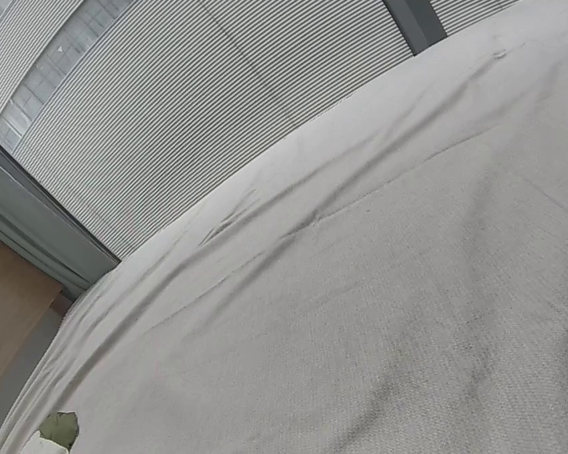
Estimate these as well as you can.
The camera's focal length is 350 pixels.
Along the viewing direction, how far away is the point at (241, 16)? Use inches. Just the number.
41.4
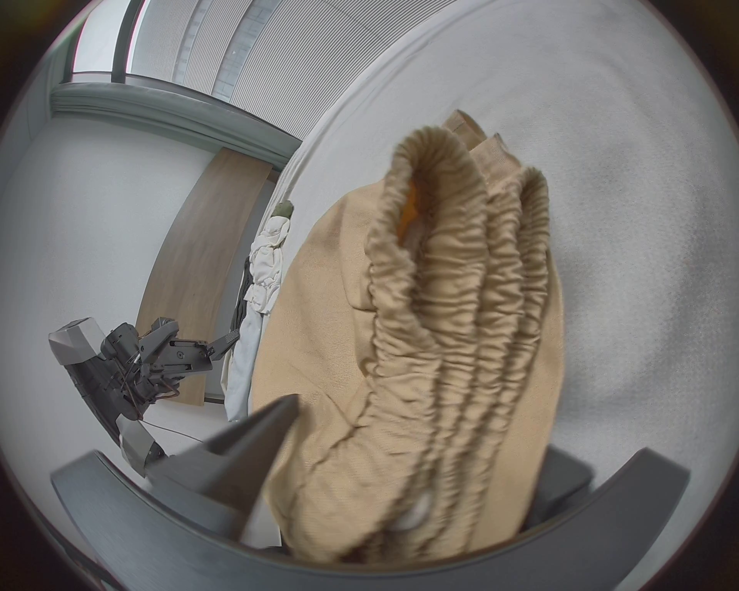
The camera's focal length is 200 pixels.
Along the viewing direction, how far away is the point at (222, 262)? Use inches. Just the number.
34.6
